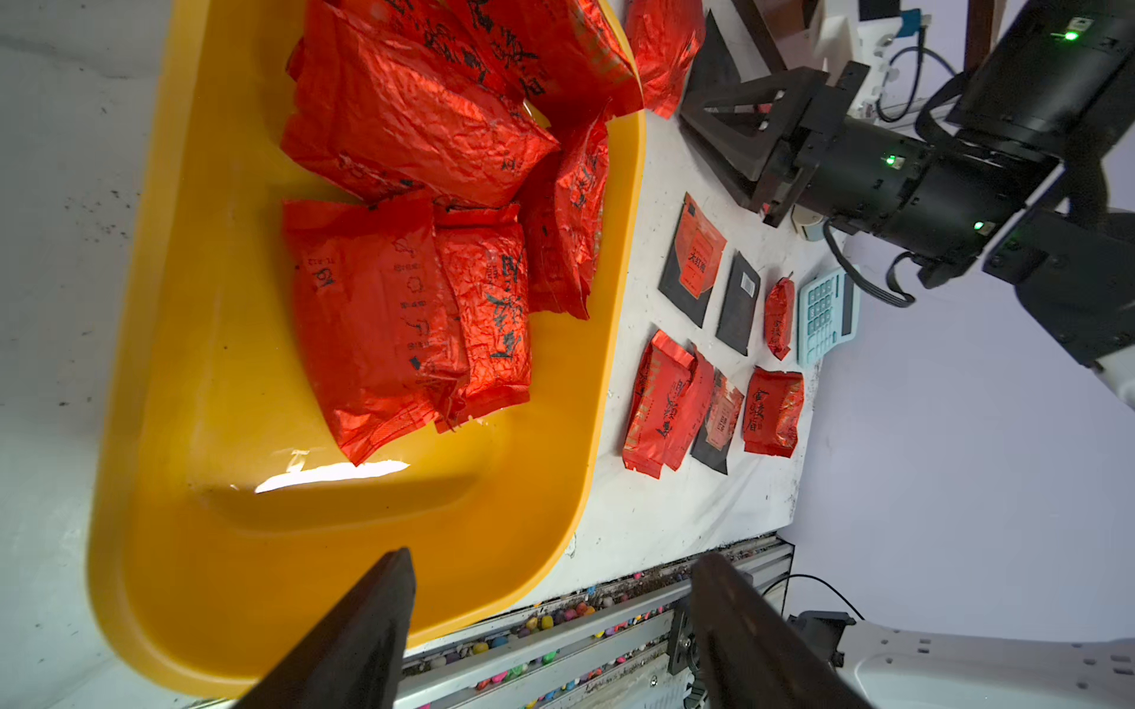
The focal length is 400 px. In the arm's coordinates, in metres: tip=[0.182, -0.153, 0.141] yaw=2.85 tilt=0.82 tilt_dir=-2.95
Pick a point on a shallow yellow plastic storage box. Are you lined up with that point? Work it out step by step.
Shallow yellow plastic storage box: at (219, 565)
Spot straight below the gripper: (385, 450)
Offset right in the image: about -0.058 m
Offset up in the image: about -0.025 m
Image right, in the arm's axes = (cos(yaw), sin(yaw)) = (cos(2.85), sin(2.85)) = (-0.958, 0.287)
Image up, in the arm's axes = (-sin(yaw), cos(yaw)) = (-0.287, -0.958)
Move = offset right * image right + offset up * image up = -0.058 * (-0.958, 0.287) + (-0.025) * (-0.287, -0.958) = (0.063, 0.007) m
New position = tip + move = (0.182, -0.153) + (0.063, 0.007) = (0.245, -0.146) m
Length of the move = sqrt(0.063^2 + 0.007^2) = 0.063 m
Lined up (within 0.02 m)? 0.063 >= 0.02, so no
